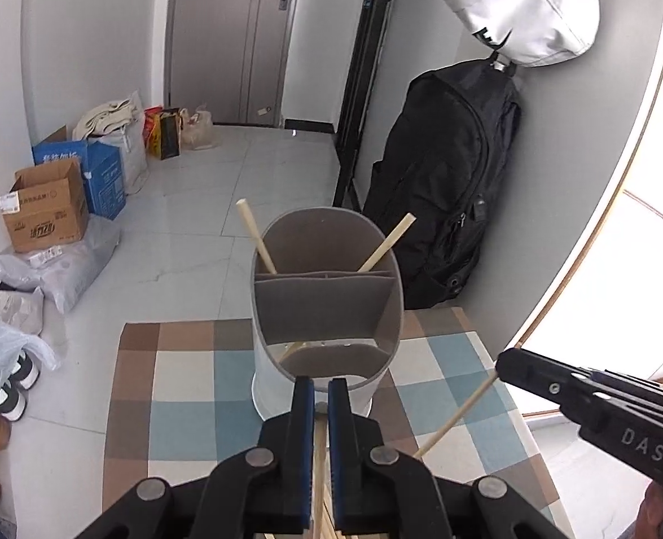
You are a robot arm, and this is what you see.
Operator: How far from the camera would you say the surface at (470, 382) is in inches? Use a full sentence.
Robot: The estimated depth of the surface at (470, 382) from the camera is 14.6 in.
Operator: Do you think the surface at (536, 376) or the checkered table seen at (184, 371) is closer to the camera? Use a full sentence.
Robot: When the surface at (536, 376) and the checkered table seen at (184, 371) are compared by distance to the camera, the closer is the surface at (536, 376).
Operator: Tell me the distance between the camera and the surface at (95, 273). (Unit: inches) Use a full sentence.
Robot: The distance from the camera to the surface at (95, 273) is 36.4 in.
